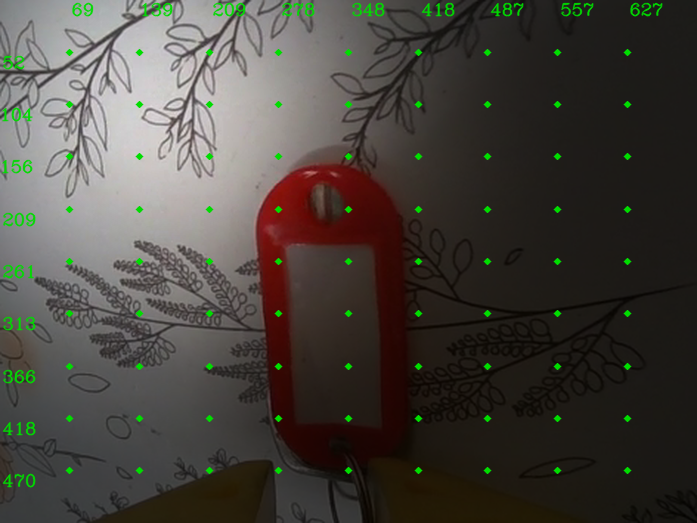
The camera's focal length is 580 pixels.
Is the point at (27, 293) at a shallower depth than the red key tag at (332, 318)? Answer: No.
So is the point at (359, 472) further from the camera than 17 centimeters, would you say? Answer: No.
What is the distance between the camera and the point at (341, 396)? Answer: ~9.4 centimeters.
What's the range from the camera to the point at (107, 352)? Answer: ~11.3 centimeters.
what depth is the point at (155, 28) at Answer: ~8.9 centimeters.
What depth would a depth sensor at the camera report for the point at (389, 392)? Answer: ~9.1 centimeters.
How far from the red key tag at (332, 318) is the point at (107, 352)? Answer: ~5.2 centimeters.
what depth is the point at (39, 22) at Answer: ~9.6 centimeters.
